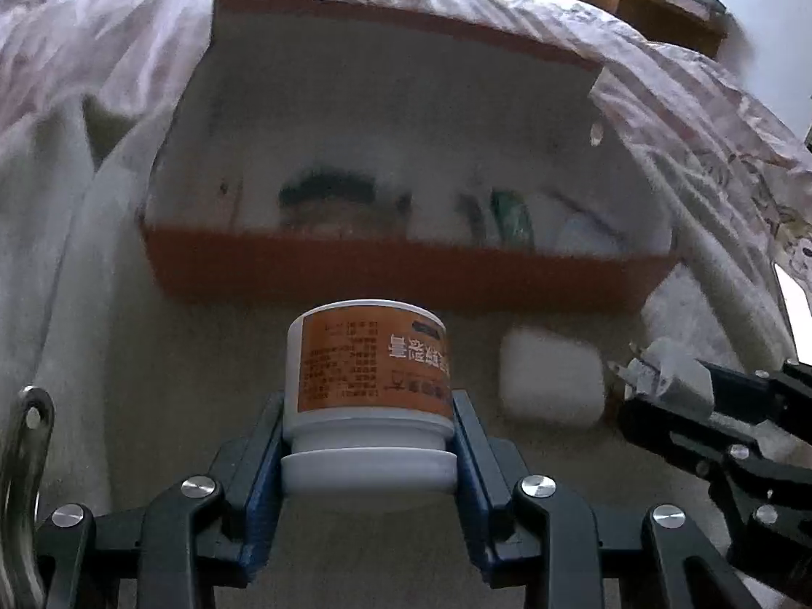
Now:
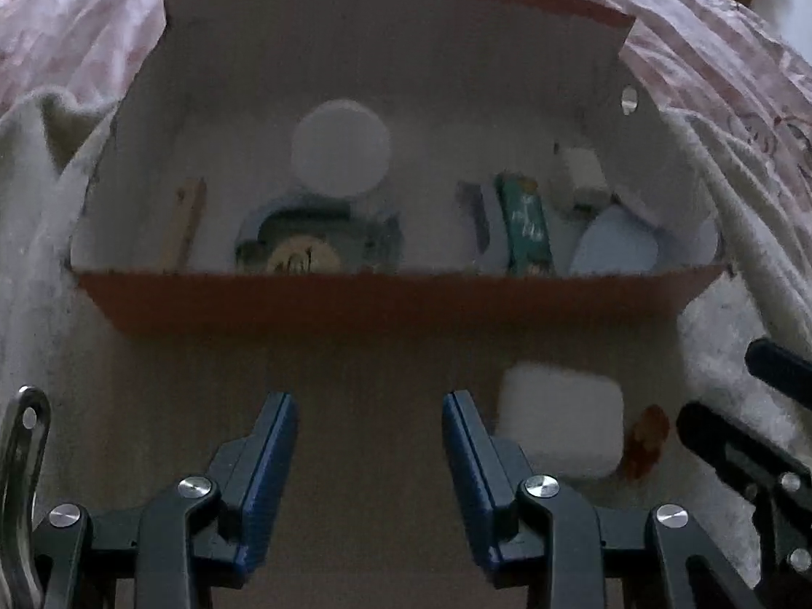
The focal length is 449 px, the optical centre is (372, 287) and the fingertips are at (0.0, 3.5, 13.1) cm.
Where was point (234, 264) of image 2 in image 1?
[276, 229]
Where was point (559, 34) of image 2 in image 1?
[535, 77]
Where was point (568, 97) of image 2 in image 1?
[544, 130]
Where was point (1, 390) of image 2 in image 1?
[49, 335]
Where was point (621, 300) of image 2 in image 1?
[594, 282]
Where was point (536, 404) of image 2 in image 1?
[528, 360]
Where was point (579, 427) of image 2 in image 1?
[565, 383]
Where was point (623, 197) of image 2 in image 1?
[592, 210]
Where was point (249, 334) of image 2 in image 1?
[285, 292]
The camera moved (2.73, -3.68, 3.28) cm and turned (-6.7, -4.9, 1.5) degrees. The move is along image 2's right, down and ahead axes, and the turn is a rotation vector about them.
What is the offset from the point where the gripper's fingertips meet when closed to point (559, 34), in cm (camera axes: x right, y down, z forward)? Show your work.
Match in image 1: (535, 77)
Lens distortion: too large to triangulate
Depth by eye ≈ 22.3 cm
Right of the camera ≈ 11.3 cm
Down from the camera ≈ -15.3 cm
Offset = (right, down, depth) - fingertips = (11.3, -15.3, 22.3) - (0.0, 3.5, 13.1) = (11.3, -18.8, 9.2) cm
Is that point where the fingertips would close? no
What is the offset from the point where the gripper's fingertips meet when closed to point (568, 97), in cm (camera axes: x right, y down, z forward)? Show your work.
Match in image 1: (544, 130)
Lens distortion: too large to triangulate
Depth by eye ≈ 26.8 cm
Right of the camera ≈ 13.5 cm
Down from the camera ≈ -13.1 cm
Offset = (right, down, depth) - fingertips = (13.5, -13.1, 26.8) - (0.0, 3.5, 13.1) = (13.5, -16.6, 13.7) cm
Is that point where the fingertips would close? no
